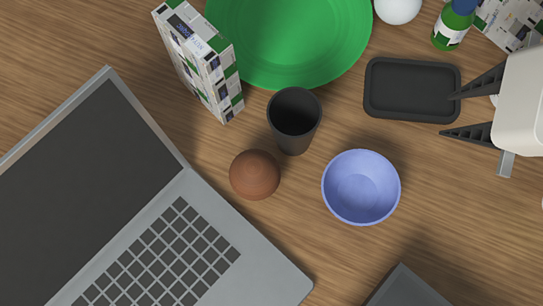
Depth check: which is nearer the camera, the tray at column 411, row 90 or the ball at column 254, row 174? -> The ball.
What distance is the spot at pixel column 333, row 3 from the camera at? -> 780 mm or so.
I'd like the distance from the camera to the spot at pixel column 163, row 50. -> Roughly 769 mm.
